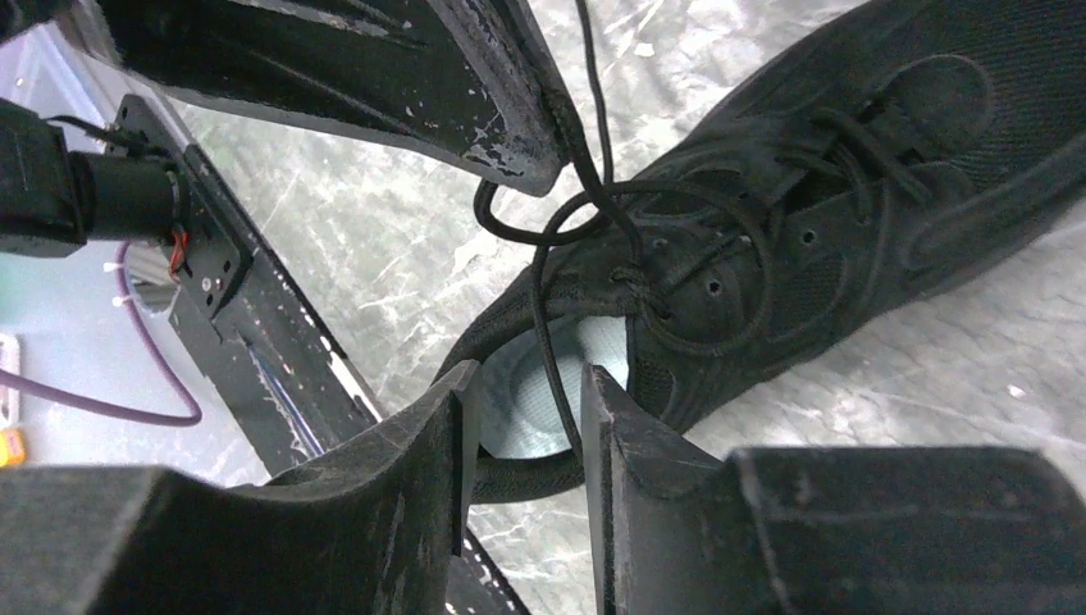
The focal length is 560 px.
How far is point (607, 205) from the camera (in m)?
0.134
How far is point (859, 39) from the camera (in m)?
0.166
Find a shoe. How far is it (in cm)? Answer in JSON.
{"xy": [880, 165], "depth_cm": 14.9}
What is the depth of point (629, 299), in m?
0.160
